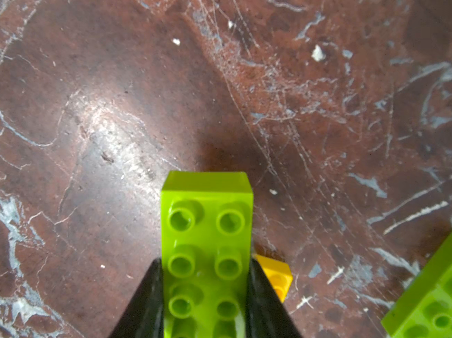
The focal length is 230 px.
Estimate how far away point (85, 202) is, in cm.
13.1
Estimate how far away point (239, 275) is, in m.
0.08
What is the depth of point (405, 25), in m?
0.10
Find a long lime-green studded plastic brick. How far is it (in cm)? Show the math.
Pixel: (204, 200)
Edge pixels: (162, 256), (249, 256)
Size in pixels = 249 − 162 = 87 px
Real size ≈ 3.0 cm
Depth = focal length × real size ÷ size in pixels = 230 × 3.0 ÷ 87 = 7.9 cm
